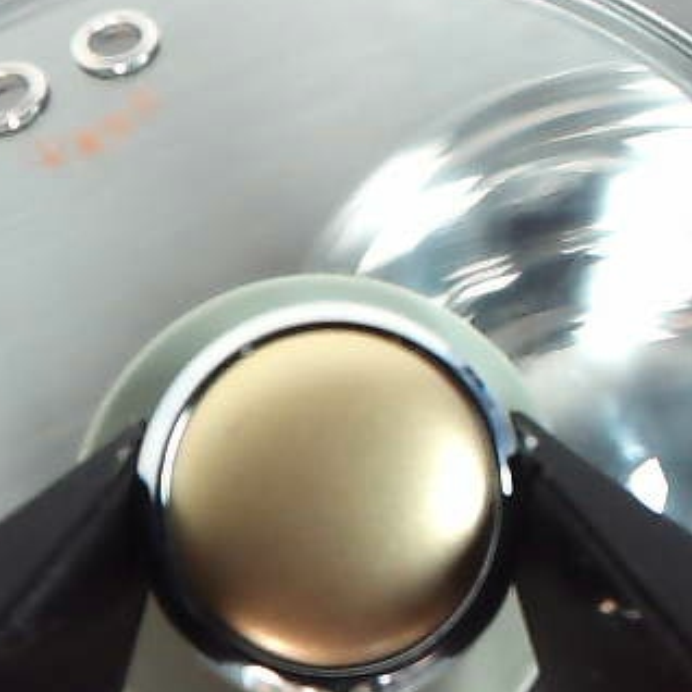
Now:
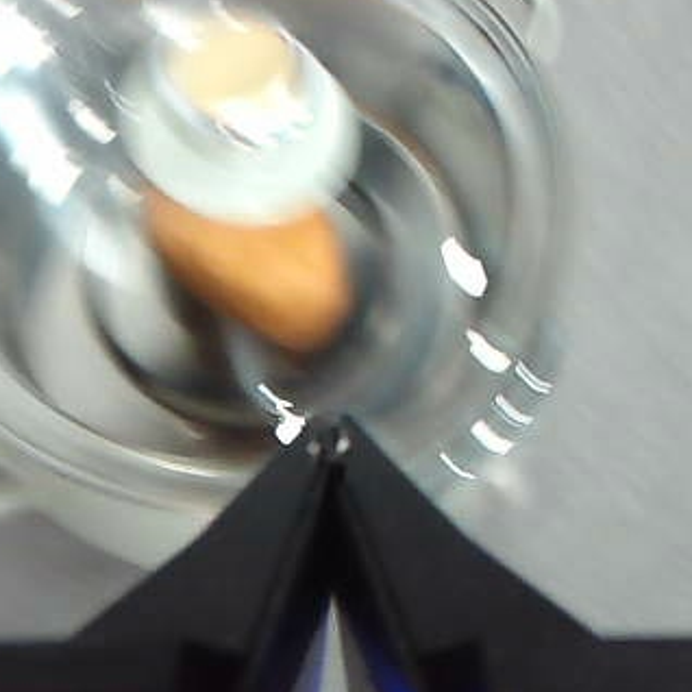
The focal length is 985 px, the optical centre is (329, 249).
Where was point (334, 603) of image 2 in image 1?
on the gripper
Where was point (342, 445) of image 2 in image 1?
on the gripper
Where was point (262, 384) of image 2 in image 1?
hidden
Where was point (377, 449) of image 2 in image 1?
on the gripper
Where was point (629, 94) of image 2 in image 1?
out of view
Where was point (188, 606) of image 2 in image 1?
on the gripper
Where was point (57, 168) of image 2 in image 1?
hidden
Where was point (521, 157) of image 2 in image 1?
out of view
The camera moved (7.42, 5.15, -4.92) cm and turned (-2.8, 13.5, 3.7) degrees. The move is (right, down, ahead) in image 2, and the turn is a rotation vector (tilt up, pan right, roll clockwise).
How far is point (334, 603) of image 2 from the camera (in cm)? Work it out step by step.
Same point in image 1: it moves with the camera, so can't triangulate
Depth by eye ≈ 12.0 cm
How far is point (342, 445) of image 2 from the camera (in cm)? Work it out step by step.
Same point in image 1: it moves with the camera, so can't triangulate
Depth by eye ≈ 11.8 cm
